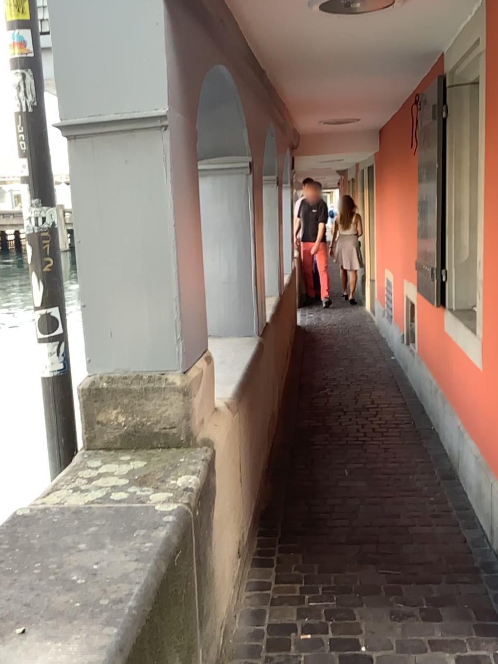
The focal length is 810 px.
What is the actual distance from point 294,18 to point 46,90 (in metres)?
1.45

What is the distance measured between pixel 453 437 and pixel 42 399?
2.46 m

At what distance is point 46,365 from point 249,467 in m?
1.59

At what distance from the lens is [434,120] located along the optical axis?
14.9 ft

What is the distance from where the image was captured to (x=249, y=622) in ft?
8.75

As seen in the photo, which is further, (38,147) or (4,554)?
(38,147)

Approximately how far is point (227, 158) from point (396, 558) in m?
2.14

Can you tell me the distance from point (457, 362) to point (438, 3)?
1766 millimetres

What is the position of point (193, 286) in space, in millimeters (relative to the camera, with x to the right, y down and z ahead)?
(-166, -135, 2419)

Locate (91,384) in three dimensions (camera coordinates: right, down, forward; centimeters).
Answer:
(-47, 16, 243)

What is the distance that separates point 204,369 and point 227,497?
0.45m

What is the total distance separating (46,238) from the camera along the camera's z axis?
2.49 m

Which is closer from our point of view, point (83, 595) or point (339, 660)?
point (83, 595)

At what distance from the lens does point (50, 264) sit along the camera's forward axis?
251cm

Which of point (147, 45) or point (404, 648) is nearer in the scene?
point (147, 45)

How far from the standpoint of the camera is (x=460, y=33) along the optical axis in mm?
3662

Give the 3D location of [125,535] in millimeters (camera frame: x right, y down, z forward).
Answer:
(-276, 455, 1797)

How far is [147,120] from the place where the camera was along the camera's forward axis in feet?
7.58

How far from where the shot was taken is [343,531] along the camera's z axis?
3435mm

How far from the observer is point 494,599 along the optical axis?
276 centimetres

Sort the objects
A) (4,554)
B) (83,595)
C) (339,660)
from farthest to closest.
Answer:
(339,660) → (4,554) → (83,595)

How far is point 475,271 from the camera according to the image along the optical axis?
3831 millimetres

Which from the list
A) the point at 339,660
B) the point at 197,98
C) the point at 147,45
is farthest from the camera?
the point at 197,98
